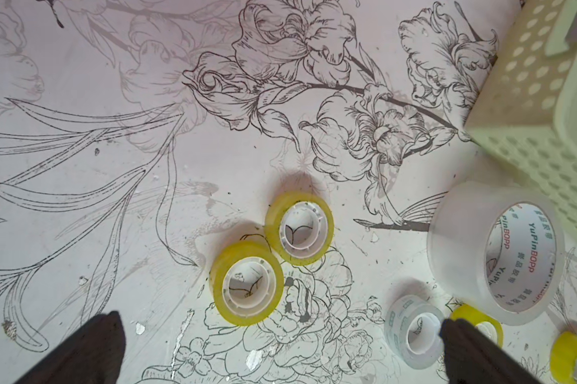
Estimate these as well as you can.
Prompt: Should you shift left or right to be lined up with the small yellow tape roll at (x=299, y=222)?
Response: Right.

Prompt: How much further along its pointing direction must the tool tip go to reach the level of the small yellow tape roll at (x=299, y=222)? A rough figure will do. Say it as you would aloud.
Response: Thirteen centimetres.

